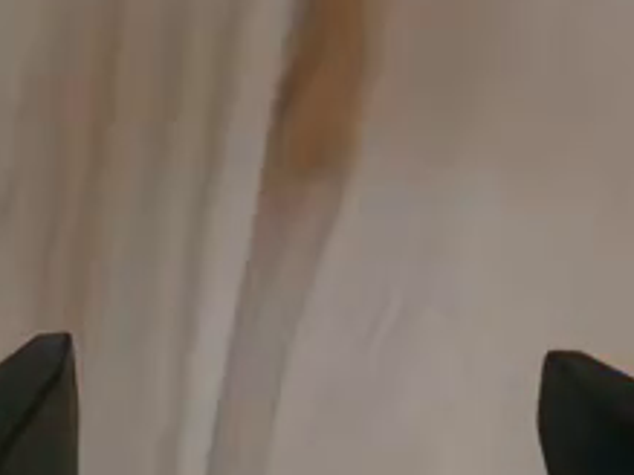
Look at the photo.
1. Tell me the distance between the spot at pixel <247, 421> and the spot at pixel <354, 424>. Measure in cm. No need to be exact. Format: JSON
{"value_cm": 2}
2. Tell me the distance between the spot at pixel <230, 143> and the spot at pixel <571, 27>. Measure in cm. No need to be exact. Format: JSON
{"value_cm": 7}
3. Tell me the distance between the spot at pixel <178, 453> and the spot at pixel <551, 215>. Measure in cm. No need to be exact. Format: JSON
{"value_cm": 9}
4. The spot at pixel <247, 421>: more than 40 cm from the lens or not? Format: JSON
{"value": false}
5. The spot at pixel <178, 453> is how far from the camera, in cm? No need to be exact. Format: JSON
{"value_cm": 20}
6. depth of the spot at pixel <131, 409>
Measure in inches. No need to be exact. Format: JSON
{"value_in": 8}
